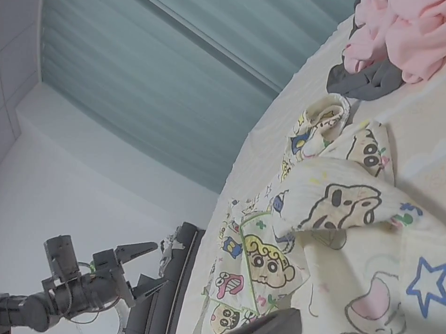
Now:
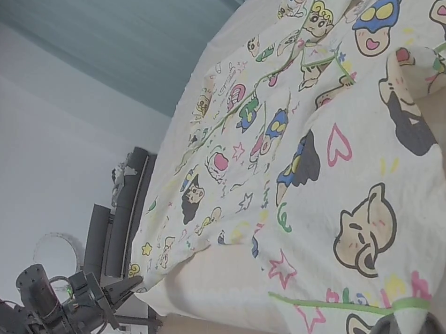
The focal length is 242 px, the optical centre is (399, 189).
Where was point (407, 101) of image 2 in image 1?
moved
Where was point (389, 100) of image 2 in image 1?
moved
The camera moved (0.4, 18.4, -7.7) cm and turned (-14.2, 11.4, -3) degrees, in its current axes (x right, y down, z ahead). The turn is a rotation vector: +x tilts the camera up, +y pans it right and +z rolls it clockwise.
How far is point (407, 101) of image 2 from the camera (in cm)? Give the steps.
Match in image 1: it moved, so can't triangulate
Depth by eye: about 10.6 cm
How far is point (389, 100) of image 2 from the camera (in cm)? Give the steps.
Match in image 1: it moved, so can't triangulate
Depth by eye: about 10.9 cm
